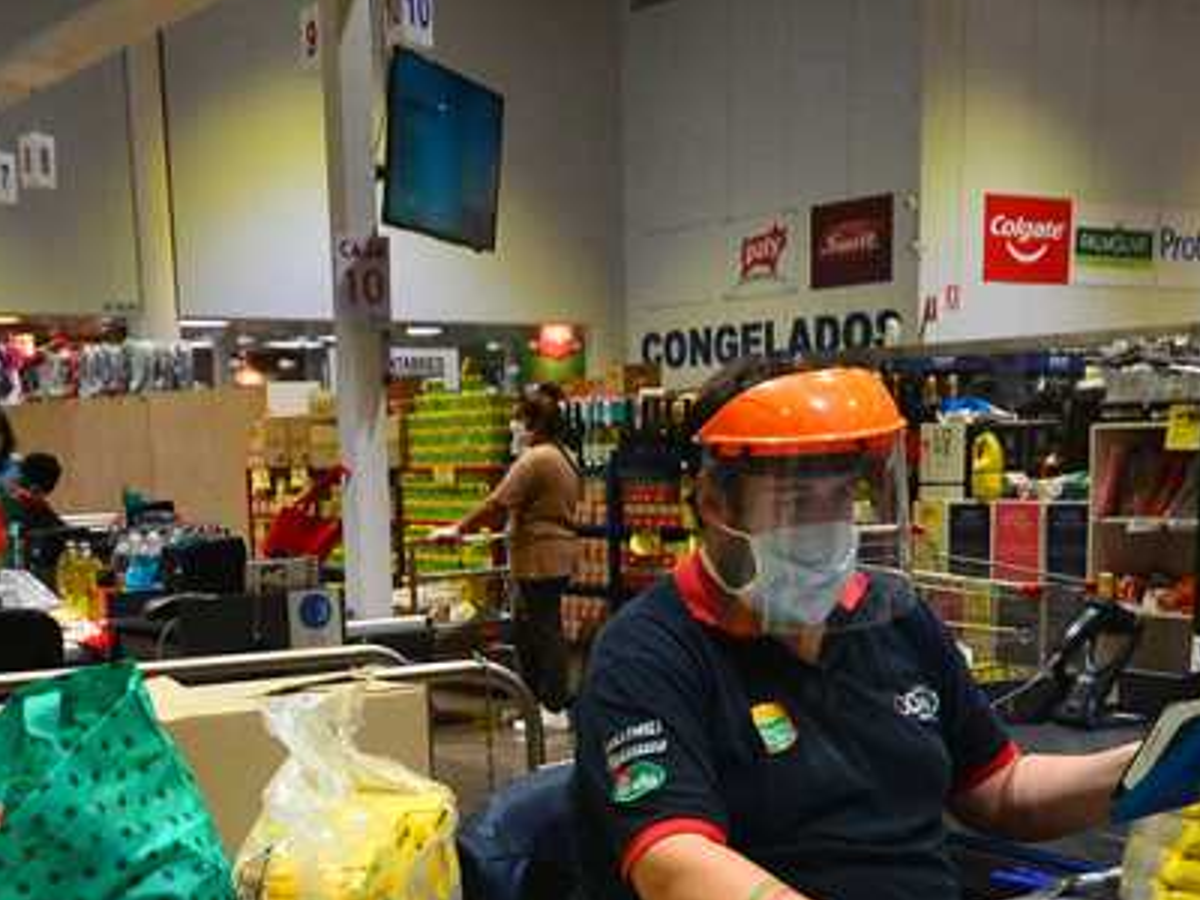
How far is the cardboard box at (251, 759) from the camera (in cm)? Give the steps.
Edges: (156, 713), (430, 713)
Physical span ≈ 36.3 cm
Span in the image = 430 − 156 = 274 px
Focal length ≈ 1530 px
Depth = focal length × physical span ÷ span in the image = 1530 × 36.3 ÷ 274 = 202.7 cm
